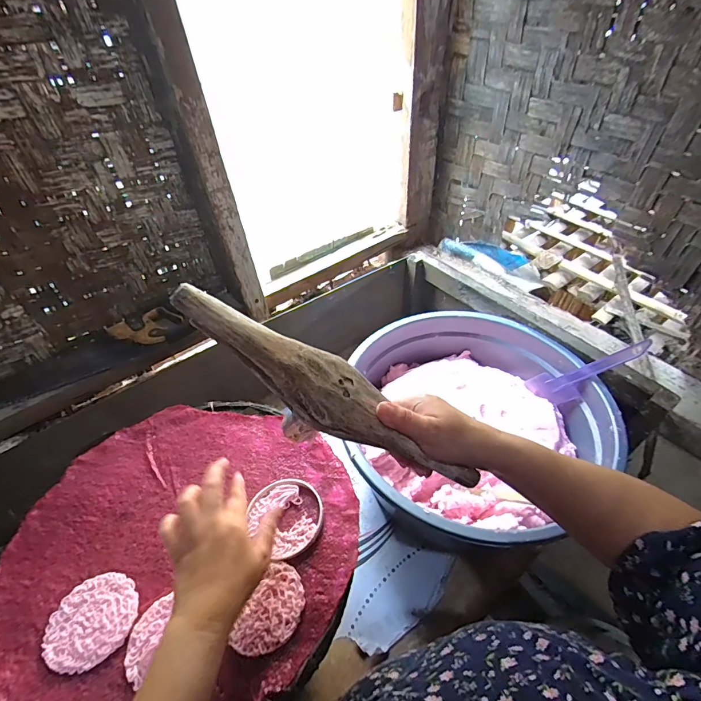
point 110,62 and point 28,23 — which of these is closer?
point 28,23

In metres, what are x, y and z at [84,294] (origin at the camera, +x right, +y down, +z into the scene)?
(-0.473, -0.099, 0.700)

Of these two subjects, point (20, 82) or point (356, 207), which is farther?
point (356, 207)

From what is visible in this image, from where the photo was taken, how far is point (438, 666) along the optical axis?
0.301 metres

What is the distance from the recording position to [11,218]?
583 mm

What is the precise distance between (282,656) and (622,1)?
2.971ft

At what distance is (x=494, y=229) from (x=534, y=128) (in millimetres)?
235

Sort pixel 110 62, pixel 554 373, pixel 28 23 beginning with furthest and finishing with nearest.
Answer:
1. pixel 554 373
2. pixel 110 62
3. pixel 28 23

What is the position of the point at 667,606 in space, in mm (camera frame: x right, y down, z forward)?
(240, 194, 291)

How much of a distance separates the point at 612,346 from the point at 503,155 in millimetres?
444

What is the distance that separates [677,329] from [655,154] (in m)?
0.339

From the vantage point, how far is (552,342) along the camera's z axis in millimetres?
668

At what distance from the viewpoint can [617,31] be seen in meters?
0.565

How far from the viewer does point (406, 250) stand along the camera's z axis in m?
1.047

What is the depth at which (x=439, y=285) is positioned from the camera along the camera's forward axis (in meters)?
0.850

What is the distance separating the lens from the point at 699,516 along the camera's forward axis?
31.9cm

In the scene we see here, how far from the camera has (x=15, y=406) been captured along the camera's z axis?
0.635 m

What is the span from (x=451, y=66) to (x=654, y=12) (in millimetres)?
347

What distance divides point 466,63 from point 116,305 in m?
0.817

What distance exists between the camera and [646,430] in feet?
1.946

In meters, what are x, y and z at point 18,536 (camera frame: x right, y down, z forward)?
(-0.366, 0.205, 0.432)

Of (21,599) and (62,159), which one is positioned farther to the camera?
(62,159)

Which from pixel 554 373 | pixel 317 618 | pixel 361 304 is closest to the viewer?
pixel 317 618
